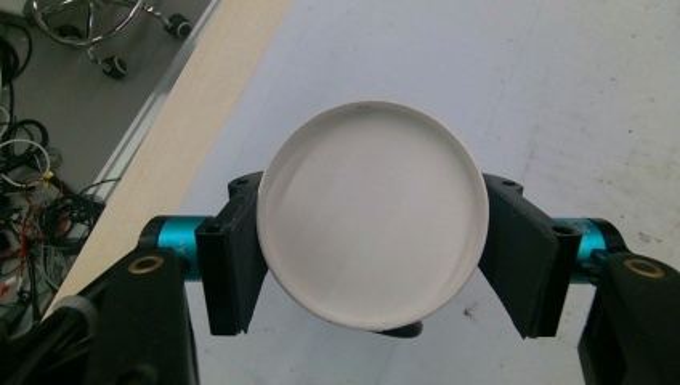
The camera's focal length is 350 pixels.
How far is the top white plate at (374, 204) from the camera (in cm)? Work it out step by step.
Physical size ≈ 5.7 cm
Edges: (292, 135), (452, 295)
Size in pixels = √((452 − 292)² + (295 − 135)²) = 226 px
Depth = focal length × physical size / size in pixels = 350 × 5.7 / 226 = 8.8 cm
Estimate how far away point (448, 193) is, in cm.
9.1
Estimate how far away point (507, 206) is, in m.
0.089
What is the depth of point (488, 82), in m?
0.288
